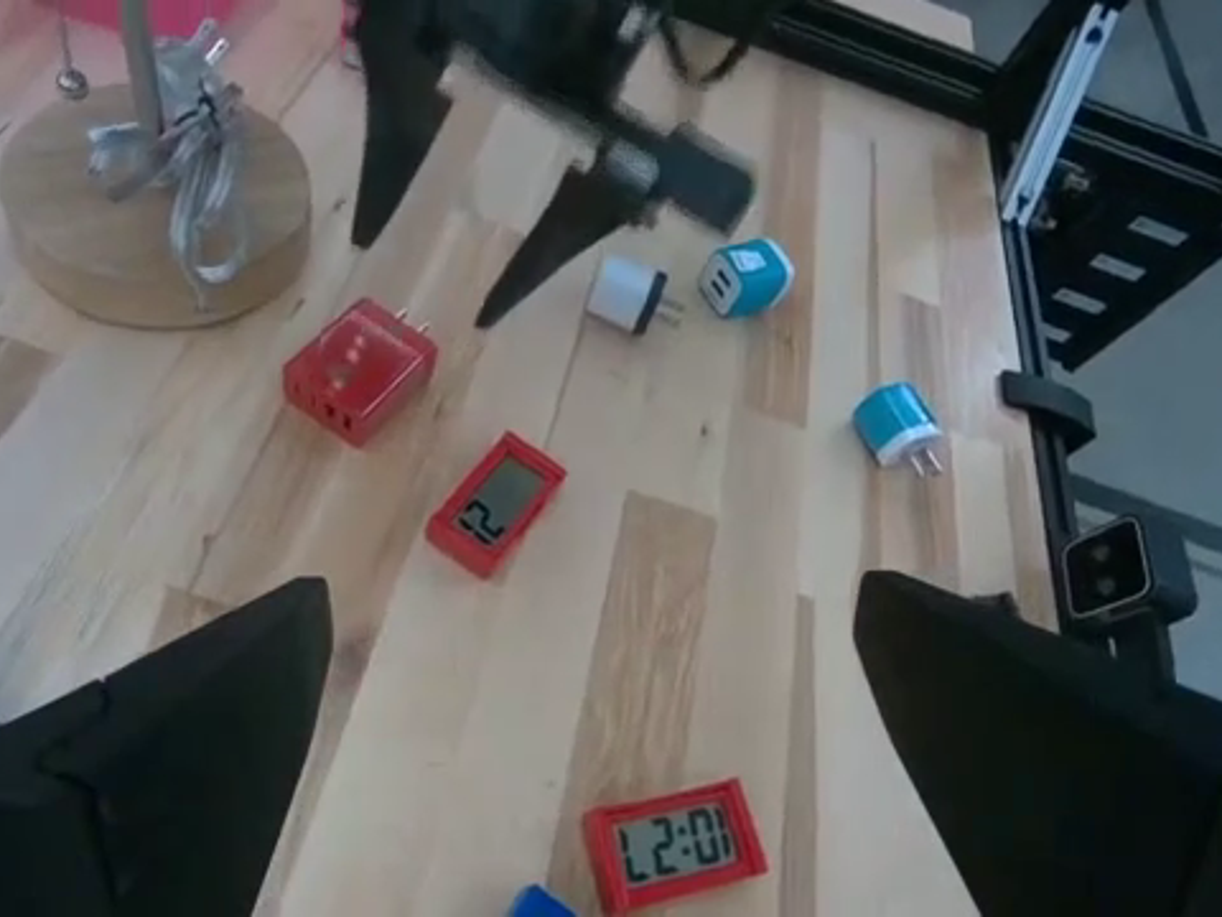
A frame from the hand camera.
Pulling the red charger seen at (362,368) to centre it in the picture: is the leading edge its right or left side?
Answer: right
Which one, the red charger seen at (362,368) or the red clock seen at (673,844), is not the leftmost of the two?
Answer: the red clock
